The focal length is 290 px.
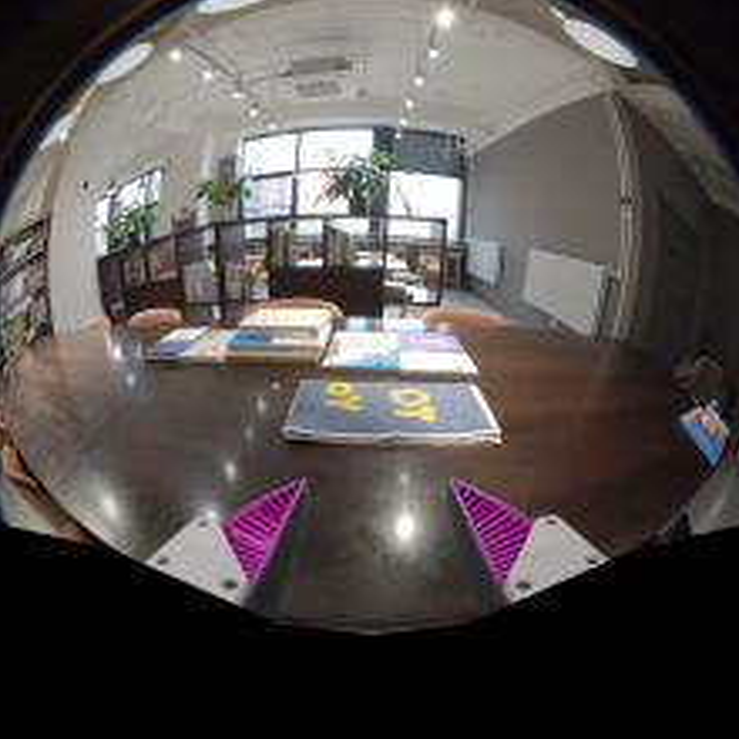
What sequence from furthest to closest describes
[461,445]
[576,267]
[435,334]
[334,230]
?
[576,267], [334,230], [435,334], [461,445]

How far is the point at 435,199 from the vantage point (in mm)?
5330

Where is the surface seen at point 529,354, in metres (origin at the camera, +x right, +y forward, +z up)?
(0.499, 0.825, 0.047)

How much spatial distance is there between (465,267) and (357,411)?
586.2 centimetres

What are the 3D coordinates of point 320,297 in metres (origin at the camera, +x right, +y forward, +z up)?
(-0.310, 1.817, 0.459)

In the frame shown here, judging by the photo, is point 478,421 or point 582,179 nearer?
point 478,421

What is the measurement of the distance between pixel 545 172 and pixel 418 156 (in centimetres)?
340.0

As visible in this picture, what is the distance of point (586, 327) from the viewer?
2.175 m

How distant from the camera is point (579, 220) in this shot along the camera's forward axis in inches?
83.37

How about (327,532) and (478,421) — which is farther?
(478,421)

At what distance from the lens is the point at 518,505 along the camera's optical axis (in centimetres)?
33.7

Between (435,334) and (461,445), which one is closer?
(461,445)

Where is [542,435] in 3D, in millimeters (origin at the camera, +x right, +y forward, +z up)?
(325, 474, -123)

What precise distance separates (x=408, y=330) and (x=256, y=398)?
0.546 metres

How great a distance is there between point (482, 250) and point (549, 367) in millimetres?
4725

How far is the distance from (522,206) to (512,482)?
4211 mm

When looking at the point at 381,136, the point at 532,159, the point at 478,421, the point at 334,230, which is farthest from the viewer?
the point at 381,136

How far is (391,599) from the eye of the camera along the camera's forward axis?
9.12 inches

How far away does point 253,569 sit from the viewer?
73mm

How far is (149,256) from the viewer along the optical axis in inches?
65.68

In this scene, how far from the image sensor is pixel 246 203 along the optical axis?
5353 mm

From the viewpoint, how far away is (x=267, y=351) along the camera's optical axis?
712 millimetres

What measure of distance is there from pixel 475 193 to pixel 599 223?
3.687 metres
